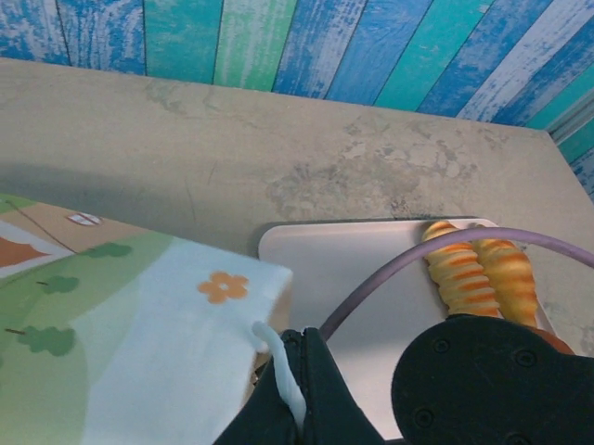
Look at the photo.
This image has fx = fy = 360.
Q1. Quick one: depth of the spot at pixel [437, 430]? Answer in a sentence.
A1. I'd say 11.7 centimeters.

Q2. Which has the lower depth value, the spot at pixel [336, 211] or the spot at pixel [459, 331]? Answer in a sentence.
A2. The spot at pixel [459, 331] is nearer the lens.

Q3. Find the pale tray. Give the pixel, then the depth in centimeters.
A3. [353, 269], 44.3 centimeters

